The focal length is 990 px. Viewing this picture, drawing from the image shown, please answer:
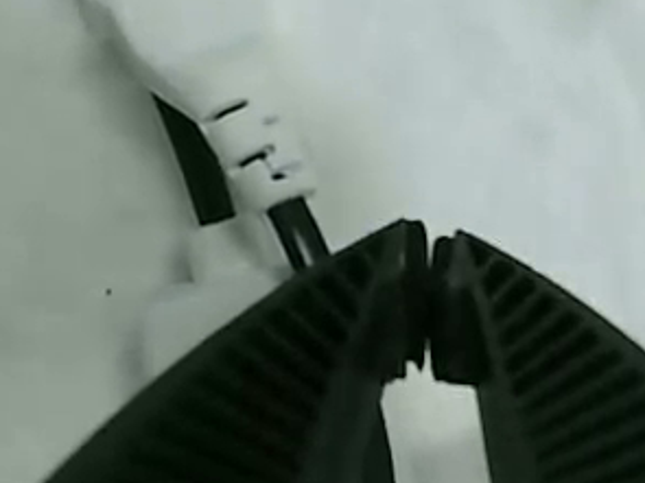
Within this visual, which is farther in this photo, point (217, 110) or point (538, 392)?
point (217, 110)

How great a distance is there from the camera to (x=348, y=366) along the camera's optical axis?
4.22 inches

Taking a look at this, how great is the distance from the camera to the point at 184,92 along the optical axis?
14.3cm

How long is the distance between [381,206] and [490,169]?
1.8cm

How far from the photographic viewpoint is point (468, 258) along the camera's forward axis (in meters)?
0.123

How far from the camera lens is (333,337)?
0.111m

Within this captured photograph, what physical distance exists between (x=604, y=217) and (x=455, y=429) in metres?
0.043

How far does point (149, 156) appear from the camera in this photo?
0.527 feet

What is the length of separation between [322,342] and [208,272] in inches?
2.10

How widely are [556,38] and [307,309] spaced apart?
0.215 feet

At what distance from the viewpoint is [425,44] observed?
15.3 cm

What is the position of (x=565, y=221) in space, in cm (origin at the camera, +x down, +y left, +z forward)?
(-0.3, -3.9, 15.6)

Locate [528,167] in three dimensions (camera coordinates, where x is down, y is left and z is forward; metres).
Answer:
(-0.011, -0.032, 0.155)

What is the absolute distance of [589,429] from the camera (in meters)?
0.094

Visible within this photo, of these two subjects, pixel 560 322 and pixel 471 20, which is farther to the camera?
pixel 471 20

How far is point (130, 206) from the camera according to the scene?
0.533 feet

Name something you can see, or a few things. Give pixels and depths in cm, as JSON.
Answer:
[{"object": "loose plug", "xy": [191, 31], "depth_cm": 14.3}]
